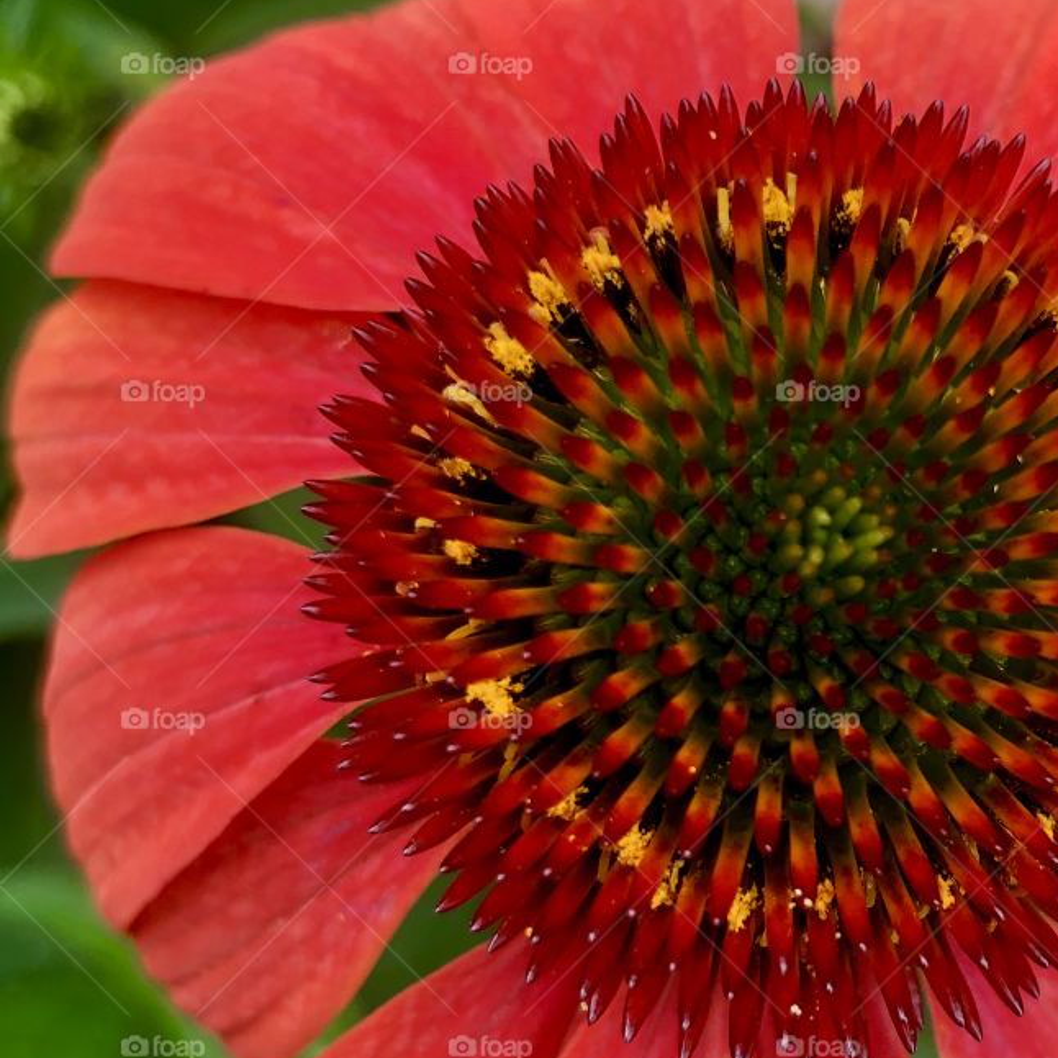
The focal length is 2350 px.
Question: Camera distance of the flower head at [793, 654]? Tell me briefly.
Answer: Looks like 9.7 cm.

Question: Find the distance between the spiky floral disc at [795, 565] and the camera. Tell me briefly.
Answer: Roughly 9.7 cm.

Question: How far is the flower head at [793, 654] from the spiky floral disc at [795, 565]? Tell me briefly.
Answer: Roughly 0.4 cm.

